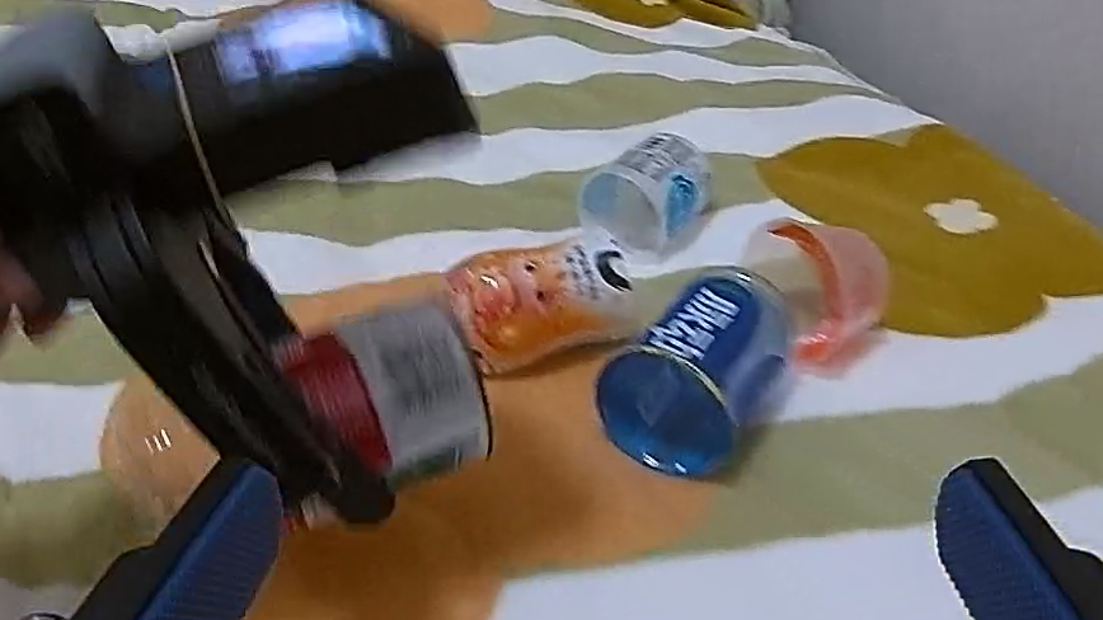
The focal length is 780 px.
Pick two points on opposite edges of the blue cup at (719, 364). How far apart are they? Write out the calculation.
Actual span ≈ 9.7 cm
Edge pixels: (628, 457), (783, 301)
Span in the image = √((783 - 628)² + (457 - 301)²) = 220 px
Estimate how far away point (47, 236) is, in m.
0.163
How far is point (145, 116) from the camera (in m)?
0.165
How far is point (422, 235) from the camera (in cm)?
46.3
